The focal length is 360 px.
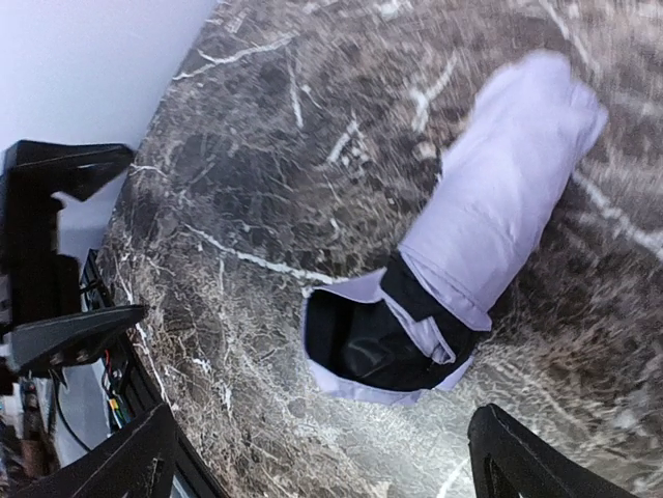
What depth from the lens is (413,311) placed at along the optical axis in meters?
0.132

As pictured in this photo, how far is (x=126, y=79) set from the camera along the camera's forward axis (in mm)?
507

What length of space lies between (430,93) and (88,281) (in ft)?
2.069

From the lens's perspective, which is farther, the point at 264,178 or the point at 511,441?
the point at 264,178

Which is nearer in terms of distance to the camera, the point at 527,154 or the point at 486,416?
the point at 486,416

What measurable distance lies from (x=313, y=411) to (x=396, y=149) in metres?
0.192

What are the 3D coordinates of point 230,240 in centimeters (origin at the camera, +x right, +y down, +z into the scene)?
(-8.5, -0.9, 32.1)

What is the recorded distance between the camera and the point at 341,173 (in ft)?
0.855

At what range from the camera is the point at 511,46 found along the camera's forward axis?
0.196m

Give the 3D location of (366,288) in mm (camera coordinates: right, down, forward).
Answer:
(20, 18, 160)

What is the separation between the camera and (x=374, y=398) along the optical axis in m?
0.137

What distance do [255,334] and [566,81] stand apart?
270 mm

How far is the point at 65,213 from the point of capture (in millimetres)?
526

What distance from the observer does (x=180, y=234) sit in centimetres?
37.8

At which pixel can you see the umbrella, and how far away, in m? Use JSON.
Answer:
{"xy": [498, 196], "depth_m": 0.128}

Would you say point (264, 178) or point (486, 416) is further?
point (264, 178)

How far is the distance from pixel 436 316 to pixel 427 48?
21.4 centimetres

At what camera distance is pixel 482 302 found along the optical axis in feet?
0.432
